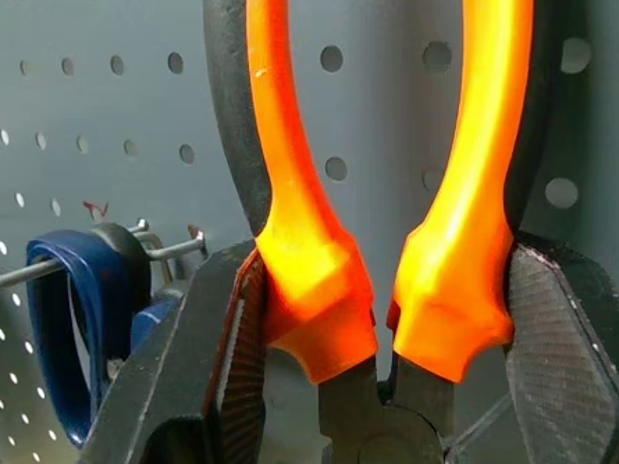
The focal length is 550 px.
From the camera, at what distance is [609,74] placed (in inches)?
3.67

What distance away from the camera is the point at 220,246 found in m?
0.160

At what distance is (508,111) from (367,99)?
0.048 m

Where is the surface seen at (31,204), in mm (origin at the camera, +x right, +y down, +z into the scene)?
(-105, -10, 208)

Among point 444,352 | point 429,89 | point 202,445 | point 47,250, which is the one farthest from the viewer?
point 47,250

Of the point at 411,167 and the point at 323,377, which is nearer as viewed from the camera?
the point at 323,377

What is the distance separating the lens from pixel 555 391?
7.2cm

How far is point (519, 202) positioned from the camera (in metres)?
0.084

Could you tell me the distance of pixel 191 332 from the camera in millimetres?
70

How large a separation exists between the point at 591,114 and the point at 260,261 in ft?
0.214

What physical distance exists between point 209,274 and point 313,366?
2.3cm

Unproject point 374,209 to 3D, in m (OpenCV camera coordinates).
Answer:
(0.016, -0.006, 0.130)

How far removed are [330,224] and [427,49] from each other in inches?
1.97

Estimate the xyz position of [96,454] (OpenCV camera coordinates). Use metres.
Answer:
(-0.023, 0.024, 0.060)

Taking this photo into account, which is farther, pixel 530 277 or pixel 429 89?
pixel 429 89

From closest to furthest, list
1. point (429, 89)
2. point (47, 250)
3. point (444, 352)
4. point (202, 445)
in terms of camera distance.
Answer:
point (202, 445) < point (444, 352) < point (429, 89) < point (47, 250)

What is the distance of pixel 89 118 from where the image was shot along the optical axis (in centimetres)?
17.3

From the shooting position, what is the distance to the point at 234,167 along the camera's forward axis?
0.083 m

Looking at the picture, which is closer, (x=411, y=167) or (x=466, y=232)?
(x=466, y=232)

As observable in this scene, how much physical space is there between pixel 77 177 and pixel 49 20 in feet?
0.165

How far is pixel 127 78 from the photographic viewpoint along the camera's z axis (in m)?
0.158

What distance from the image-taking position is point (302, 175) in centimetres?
8.1

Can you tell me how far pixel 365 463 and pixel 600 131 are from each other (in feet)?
0.237
